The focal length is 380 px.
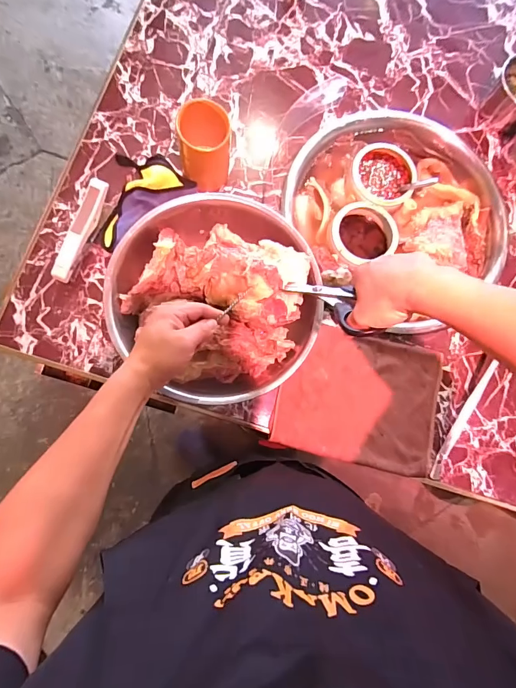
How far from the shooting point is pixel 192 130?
60.0 cm

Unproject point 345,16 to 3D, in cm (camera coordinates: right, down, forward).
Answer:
(17.8, -66.9, 78.0)

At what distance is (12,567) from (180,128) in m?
0.60

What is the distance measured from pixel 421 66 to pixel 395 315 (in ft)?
2.27

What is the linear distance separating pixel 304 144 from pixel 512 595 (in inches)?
72.89

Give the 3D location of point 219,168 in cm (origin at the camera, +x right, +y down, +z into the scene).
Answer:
(-6.6, -30.1, 65.5)

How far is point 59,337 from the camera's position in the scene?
2.086 feet

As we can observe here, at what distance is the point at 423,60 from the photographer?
78.1 cm

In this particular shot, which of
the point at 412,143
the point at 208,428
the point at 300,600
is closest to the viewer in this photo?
the point at 300,600

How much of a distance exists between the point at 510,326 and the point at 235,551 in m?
0.28

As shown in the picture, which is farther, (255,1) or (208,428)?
(208,428)

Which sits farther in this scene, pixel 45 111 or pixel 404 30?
pixel 45 111

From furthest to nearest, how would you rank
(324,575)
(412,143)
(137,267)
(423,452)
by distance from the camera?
(412,143) → (423,452) → (137,267) → (324,575)

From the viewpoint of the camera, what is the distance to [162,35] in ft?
2.42

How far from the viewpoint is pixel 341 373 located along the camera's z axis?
66.8 cm

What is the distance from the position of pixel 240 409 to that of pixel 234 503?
260 mm

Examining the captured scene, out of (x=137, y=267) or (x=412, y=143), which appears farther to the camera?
(x=412, y=143)

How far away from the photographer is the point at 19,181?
1502 mm

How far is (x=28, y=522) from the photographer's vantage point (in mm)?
337

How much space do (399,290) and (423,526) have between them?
1.45 m

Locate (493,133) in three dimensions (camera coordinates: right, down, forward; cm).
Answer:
(47.4, -42.5, 77.0)

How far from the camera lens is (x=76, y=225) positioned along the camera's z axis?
609 mm

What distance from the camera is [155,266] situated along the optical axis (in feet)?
1.83
